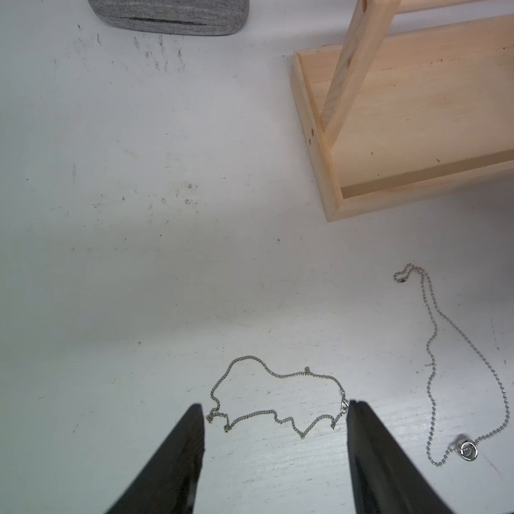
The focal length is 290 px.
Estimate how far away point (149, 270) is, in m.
0.260
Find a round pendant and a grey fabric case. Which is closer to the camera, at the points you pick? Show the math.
Round pendant: at (467, 448), depth ≈ 24.5 cm
Grey fabric case: at (170, 16), depth ≈ 28.7 cm
Depths: 24.5 < 28.7
Closer: round pendant
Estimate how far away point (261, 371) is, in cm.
24.8
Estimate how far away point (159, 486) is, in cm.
6.3
